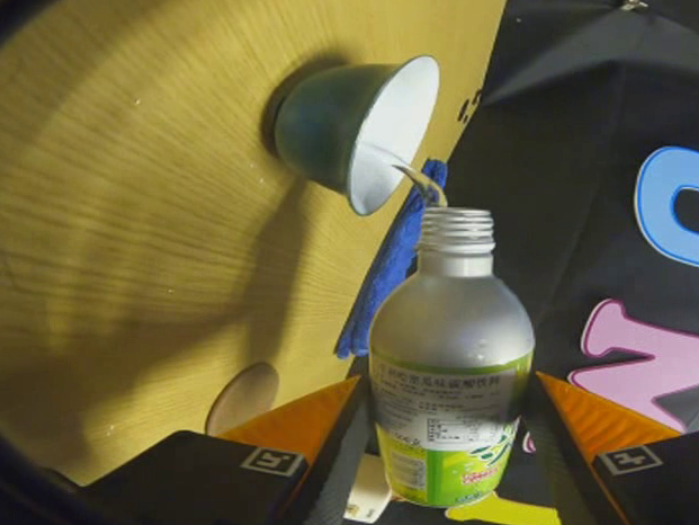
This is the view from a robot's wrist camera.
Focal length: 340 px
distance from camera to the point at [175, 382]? about 13.9 cm
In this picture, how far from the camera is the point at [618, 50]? about 37.0 cm
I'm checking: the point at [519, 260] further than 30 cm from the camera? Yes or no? yes
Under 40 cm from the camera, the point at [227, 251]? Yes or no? yes
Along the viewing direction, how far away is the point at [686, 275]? about 36.5 cm
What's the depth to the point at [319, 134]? about 12.1 cm
